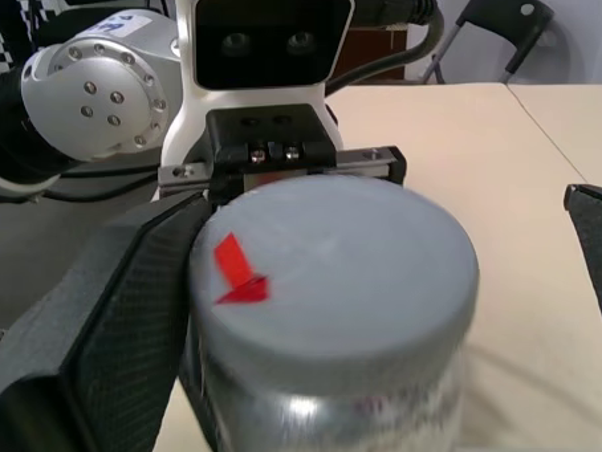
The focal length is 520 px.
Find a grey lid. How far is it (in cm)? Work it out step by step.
Position in the image: (369, 265)
Edge pixels: (191, 285), (476, 285)
Size in the image = 476 - 191 = 285 px
Real size ≈ 4.4 cm
Distance = focal length × real size / size in the image = 520 × 4.4 / 285 = 8.0 cm
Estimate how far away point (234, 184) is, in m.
0.14
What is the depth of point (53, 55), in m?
0.23
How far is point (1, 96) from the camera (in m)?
0.24
